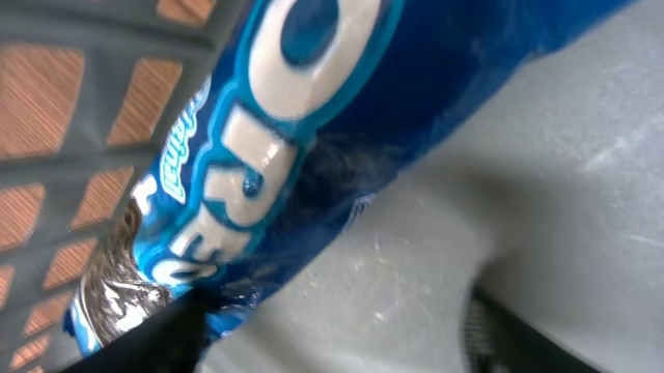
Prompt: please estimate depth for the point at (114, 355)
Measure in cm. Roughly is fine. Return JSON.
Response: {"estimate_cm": 6}

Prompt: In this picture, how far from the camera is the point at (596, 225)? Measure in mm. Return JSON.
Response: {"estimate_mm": 79}

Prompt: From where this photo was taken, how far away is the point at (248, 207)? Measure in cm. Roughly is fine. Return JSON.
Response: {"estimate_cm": 7}

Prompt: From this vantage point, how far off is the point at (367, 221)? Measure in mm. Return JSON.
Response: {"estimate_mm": 98}

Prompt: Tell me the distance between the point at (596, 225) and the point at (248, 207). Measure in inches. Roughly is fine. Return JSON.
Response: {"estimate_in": 3}

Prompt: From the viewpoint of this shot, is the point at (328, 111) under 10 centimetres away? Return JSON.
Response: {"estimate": true}

